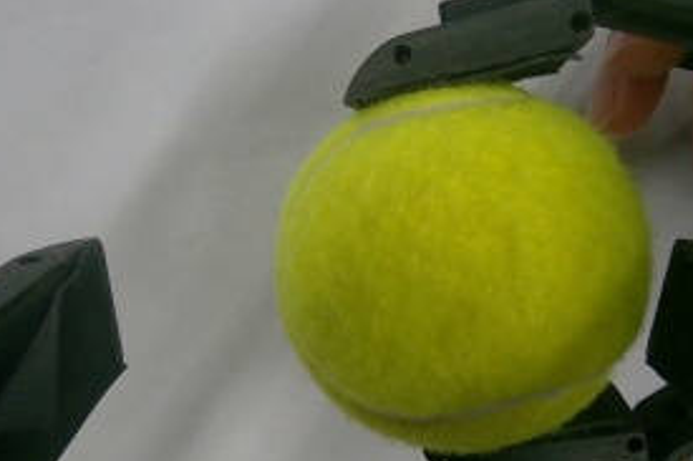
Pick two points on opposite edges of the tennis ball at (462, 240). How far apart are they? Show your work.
Real size ≈ 5.7 cm
Edge pixels: (462, 86), (462, 452)
Apparent size = 452 − 86 = 366 px
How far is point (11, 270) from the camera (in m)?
0.09
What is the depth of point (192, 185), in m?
0.16
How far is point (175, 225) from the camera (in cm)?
16.1
